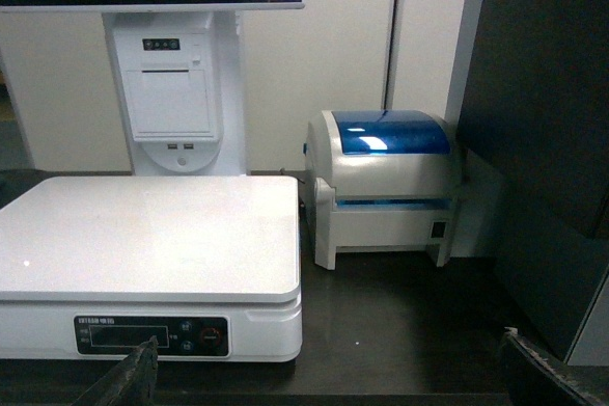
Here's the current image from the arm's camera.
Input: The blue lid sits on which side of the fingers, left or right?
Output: Right
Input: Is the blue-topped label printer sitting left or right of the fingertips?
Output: Right
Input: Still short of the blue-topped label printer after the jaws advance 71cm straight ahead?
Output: No
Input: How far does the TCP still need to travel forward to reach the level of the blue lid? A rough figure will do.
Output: 44cm
